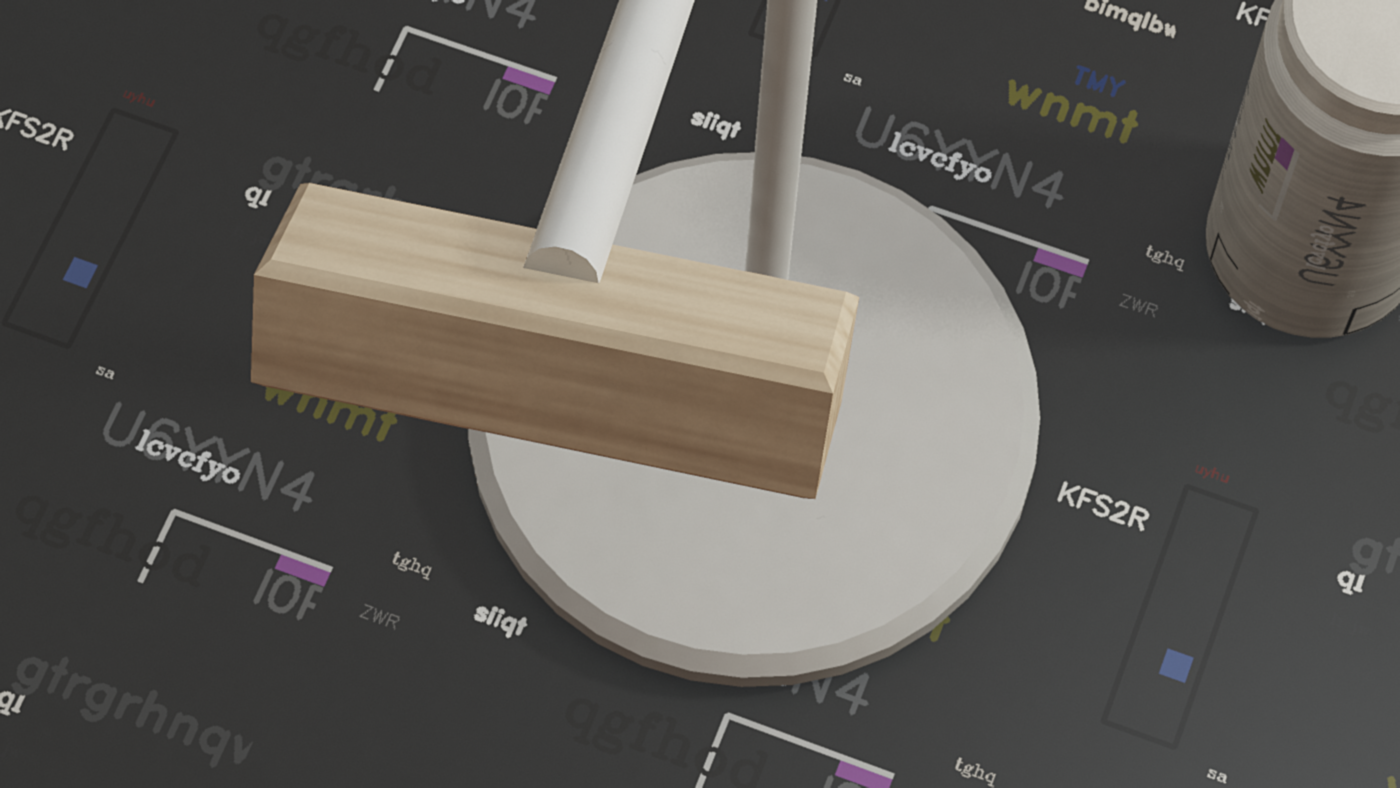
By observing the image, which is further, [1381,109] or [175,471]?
[175,471]

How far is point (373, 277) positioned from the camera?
528mm

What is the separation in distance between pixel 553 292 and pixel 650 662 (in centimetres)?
44.9

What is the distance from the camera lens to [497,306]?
0.526 meters

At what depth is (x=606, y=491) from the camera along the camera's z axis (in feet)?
3.219

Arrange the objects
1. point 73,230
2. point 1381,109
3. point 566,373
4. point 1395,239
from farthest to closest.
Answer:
point 73,230 > point 1395,239 > point 1381,109 > point 566,373

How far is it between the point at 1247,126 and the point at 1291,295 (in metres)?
0.064

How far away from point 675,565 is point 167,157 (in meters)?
0.207

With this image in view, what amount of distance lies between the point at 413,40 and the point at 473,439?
0.462ft

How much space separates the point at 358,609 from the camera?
3.235 ft

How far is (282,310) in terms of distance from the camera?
1.745ft

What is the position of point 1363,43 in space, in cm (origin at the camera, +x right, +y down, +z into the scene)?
(17.2, -9.1, 90.0)

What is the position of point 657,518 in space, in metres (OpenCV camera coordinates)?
(-0.012, 0.035, 0.978)

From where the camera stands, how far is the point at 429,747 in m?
0.970

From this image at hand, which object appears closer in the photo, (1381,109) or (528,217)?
(1381,109)

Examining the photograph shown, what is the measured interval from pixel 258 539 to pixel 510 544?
7.5 centimetres

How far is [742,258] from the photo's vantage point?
39.79 inches

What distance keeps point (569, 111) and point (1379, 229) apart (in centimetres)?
25.0

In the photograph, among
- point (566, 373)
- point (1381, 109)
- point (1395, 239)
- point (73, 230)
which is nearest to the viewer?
point (566, 373)

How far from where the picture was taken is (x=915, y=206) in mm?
1020

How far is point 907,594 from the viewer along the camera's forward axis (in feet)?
3.179

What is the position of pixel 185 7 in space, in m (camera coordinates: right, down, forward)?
(-0.158, -0.118, 1.065)
